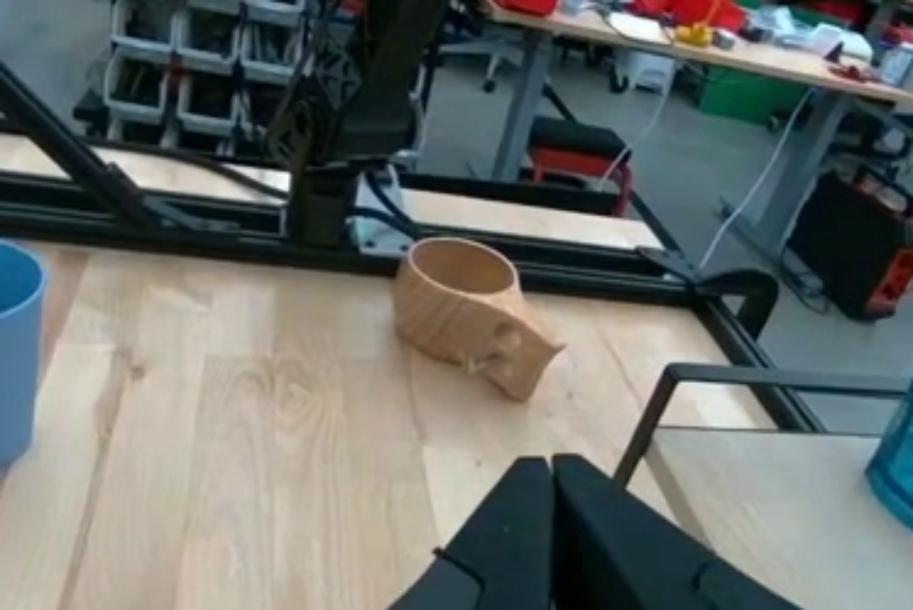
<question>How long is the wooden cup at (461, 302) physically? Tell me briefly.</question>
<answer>Maybe 133 millimetres.</answer>
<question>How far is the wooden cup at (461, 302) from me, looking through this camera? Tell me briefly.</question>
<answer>Somewhere near 563 millimetres.</answer>
